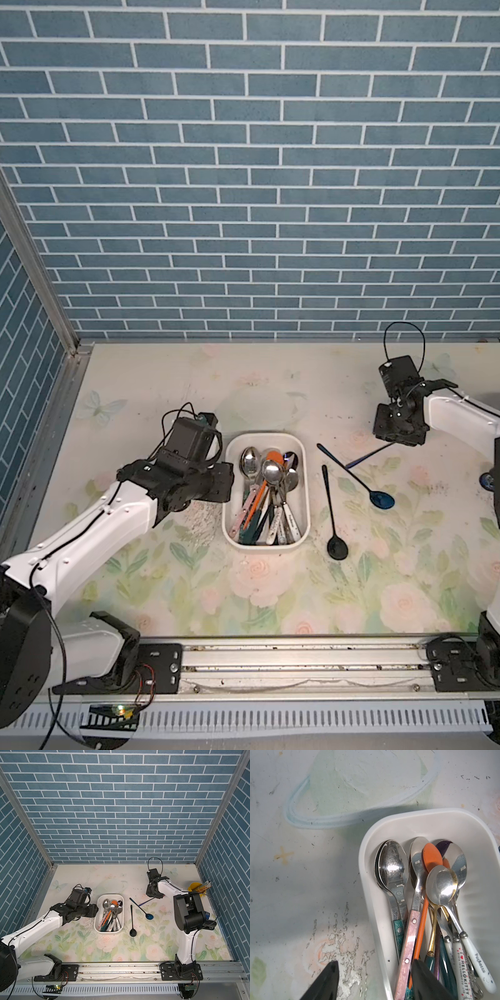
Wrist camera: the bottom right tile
Estimate the straight-line distance from the gripper tips to the white storage box near (493, 915). Answer in inches.
Answer:
Around 7.0 inches
